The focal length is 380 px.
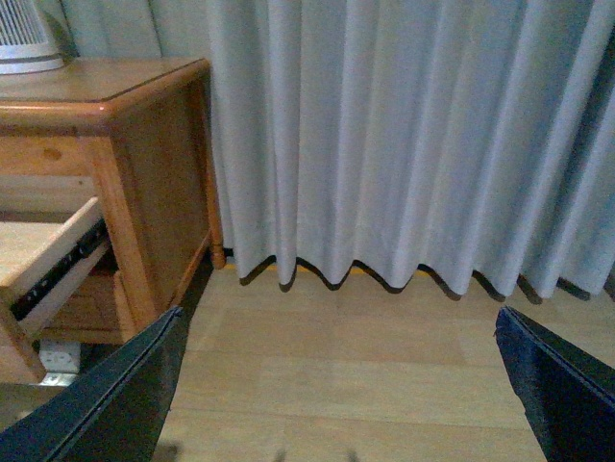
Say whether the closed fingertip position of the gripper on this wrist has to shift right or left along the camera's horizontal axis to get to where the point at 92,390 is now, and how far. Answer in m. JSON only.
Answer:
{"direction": "left", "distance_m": 0.047}

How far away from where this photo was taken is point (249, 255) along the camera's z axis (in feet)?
2.969

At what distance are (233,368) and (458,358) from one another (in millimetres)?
454

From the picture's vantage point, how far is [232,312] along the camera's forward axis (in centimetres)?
89.7

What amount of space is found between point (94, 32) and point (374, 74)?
0.542 meters

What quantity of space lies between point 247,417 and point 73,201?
446mm

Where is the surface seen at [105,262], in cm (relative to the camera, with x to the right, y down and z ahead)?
(-30.0, 4.0, 56.3)

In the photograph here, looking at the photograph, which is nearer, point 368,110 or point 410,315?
point 368,110

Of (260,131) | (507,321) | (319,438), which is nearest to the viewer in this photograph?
(507,321)

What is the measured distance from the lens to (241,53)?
0.690 m

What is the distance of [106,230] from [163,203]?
0.103m

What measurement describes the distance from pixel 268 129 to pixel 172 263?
0.339m

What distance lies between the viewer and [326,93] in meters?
0.729

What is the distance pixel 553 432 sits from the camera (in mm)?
81

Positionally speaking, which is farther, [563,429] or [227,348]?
[227,348]

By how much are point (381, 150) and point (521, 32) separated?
0.990 ft

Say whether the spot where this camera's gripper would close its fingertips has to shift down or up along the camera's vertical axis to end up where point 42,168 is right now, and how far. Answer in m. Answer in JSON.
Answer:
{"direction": "up", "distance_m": 0.107}

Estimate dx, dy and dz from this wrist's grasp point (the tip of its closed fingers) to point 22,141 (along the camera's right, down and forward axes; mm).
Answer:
(-356, -137, 362)

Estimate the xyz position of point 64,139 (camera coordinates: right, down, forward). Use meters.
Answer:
(-0.293, -0.116, 0.457)

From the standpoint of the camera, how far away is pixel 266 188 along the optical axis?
86.2cm

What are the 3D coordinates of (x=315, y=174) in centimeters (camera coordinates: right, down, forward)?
(1.7, -12.9, 81.7)

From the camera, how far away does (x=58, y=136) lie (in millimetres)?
456

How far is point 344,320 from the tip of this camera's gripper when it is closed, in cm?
79.4

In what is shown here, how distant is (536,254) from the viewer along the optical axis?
86.2 centimetres

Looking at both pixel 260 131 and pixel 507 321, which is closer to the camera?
pixel 507 321

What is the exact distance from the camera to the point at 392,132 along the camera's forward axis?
2.501ft

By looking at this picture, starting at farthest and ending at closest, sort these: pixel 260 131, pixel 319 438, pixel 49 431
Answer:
pixel 260 131 > pixel 319 438 > pixel 49 431
